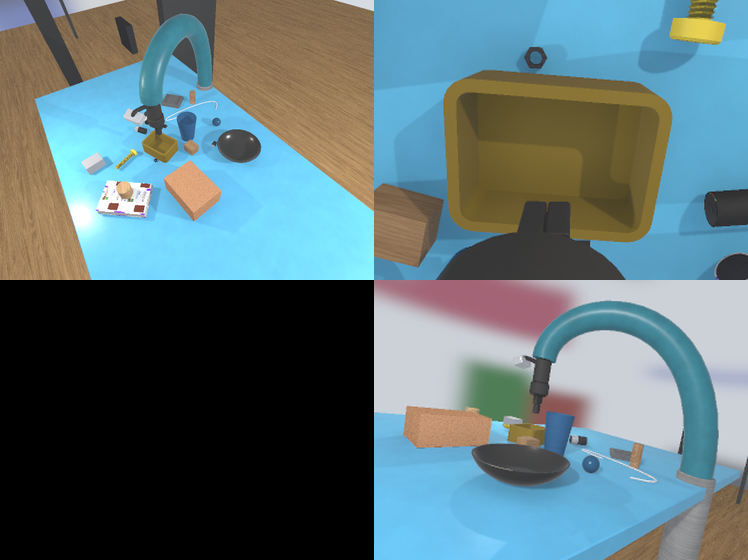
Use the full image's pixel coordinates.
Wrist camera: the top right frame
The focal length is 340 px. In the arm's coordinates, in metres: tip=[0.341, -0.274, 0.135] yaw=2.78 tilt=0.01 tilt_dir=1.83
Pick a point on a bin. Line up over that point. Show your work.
Bin: at (554, 151)
Where the gripper would land: (555, 153)
Error right in the picture: about 0.000 m
Error up in the picture: about 0.001 m
Picture right, in the arm's axes = (cos(yaw), sin(yaw)) = (cos(2.78), sin(2.78)) = (-0.935, 0.354)
Picture up, in the arm's axes = (-sin(yaw), cos(yaw)) = (-0.354, -0.935)
Move = error right * picture right + error up * picture up = 0.000 * (-0.935, 0.354) + 0.001 * (-0.354, -0.935) = (0.000, -0.001) m
Target = tip + move = (0.341, -0.274) + (0.000, -0.001) = (0.341, -0.275) m
Length of the move = sqrt(0.000^2 + (-0.001)^2) = 0.001 m
Lined up before the move (within 0.02 m)? 0.001 < 0.02, so yes
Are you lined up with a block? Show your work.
Block: at (396, 224)
Where the gripper would land: (555, 153)
Error right in the picture: about -0.106 m
Error up in the picture: about -0.041 m
Picture right, in the arm's axes = (cos(yaw), sin(yaw)) = (cos(2.78), sin(2.78)) = (-0.935, 0.354)
Picture up, in the arm's axes = (-sin(yaw), cos(yaw)) = (-0.354, -0.935)
Move = error right * picture right + error up * picture up = -0.106 * (-0.935, 0.354) + (-0.041) * (-0.354, -0.935) = (0.114, 0.001) m
Target = tip + move = (0.341, -0.274) + (0.114, 0.001) = (0.455, -0.273) m
Length of the move = sqrt(0.114^2 + 0.001^2) = 0.114 m
Lined up (within 0.02 m)? 0.114 >= 0.02, so no
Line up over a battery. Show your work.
Battery: at (747, 206)
Where the gripper would land: (555, 153)
Error right in the picture: about 0.135 m
Error up in the picture: about -0.031 m
Picture right, in the arm's axes = (cos(yaw), sin(yaw)) = (cos(2.78), sin(2.78)) = (-0.935, 0.354)
Picture up, in the arm's axes = (-sin(yaw), cos(yaw)) = (-0.354, -0.935)
Move = error right * picture right + error up * picture up = 0.135 * (-0.935, 0.354) + (-0.031) * (-0.354, -0.935) = (-0.115, 0.077) m
Target = tip + move = (0.341, -0.274) + (-0.115, 0.077) = (0.226, -0.197) m
Length of the move = sqrt((-0.115)^2 + 0.077^2) = 0.138 m
Lined up before the move (within 0.02 m)? 0.138 >= 0.02, so no
